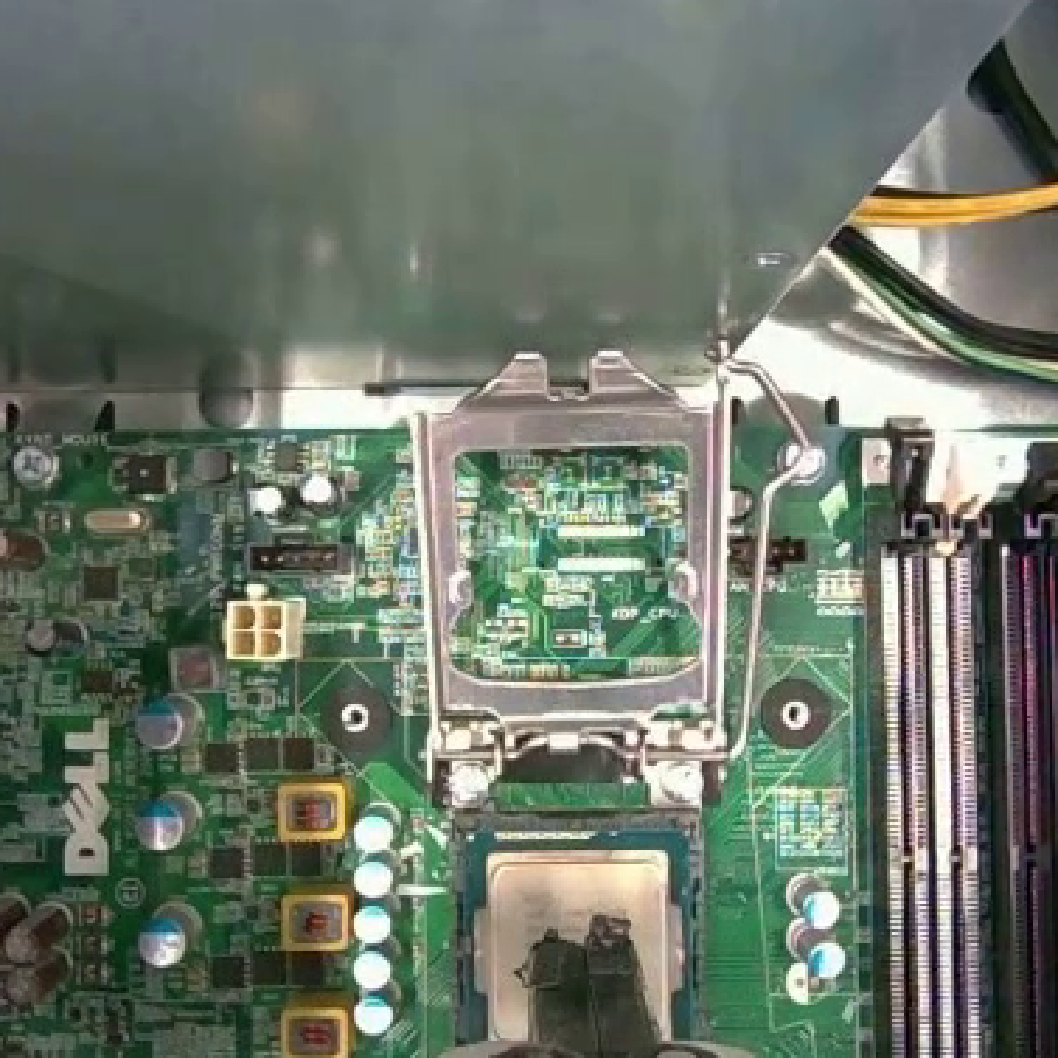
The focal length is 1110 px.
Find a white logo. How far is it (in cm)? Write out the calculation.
Location: (88, 809)
Edges: (85, 733), (85, 874)
Apparent size = 874 - 733 = 141 px
Physical size ≈ 2.4 cm
Depth = focal length · physical size / apparent size = 1110 · 2.4 / 141 = 18.9 cm
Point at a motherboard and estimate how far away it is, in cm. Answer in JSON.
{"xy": [206, 874], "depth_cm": 19.0}
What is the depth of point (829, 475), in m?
0.193
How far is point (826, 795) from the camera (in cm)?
19.1
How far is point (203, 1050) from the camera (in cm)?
18.8
